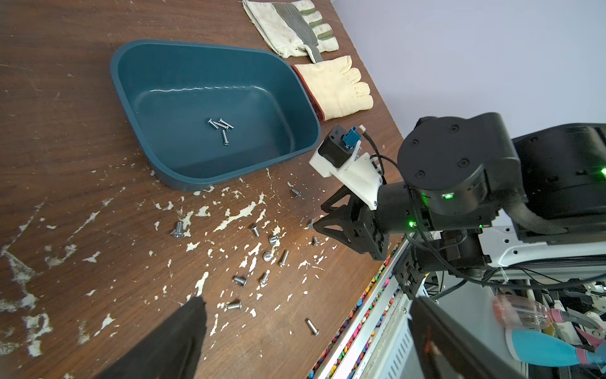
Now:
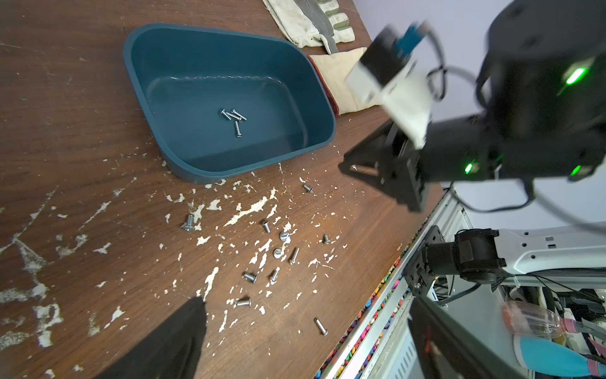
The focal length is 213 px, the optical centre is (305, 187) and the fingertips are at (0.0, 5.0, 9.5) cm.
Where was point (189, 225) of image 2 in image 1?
[178, 232]
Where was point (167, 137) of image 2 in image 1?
[154, 147]
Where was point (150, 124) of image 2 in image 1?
[138, 135]
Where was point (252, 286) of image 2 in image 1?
[243, 290]
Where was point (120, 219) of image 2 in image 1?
[109, 228]
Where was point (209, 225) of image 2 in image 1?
[198, 231]
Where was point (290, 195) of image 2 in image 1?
[279, 199]
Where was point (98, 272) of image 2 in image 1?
[87, 280]
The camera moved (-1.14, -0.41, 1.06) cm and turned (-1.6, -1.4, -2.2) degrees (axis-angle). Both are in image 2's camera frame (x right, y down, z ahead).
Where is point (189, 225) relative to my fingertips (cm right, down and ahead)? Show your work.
Match in image 1: (178, 232)
Lens distortion: small
Corrected for the turn = (178, 232) rotated by (1.6, 1.4, 2.2) degrees = (184, 221)
Parallax in x = 184 − 189 = -5 px, too small to triangulate
Depth ≈ 23.6 cm
Right of the camera ≈ -12.9 cm
Down from the camera ≈ 4.0 cm
Offset = (right, down, depth) − fingertips = (-12.9, 4.0, 23.6) − (0.0, 5.0, 9.5) = (-12.9, -1.0, 14.1) cm
Between the fingers? no
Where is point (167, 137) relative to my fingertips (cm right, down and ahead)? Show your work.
Match in image 1: (154, 147)
Lens distortion: small
Corrected for the turn = (154, 147) rotated by (1.6, 1.4, 2.2) degrees = (163, 136)
Parallax in x = 163 − 167 = -4 px, too small to triangulate
Depth ≈ 25.0 cm
Right of the camera ≈ -16.3 cm
Down from the camera ≈ -5.5 cm
Offset = (right, down, depth) − fingertips = (-16.3, -5.5, 25.0) − (0.0, 5.0, 9.5) = (-16.3, -10.5, 15.5) cm
Between the fingers? no
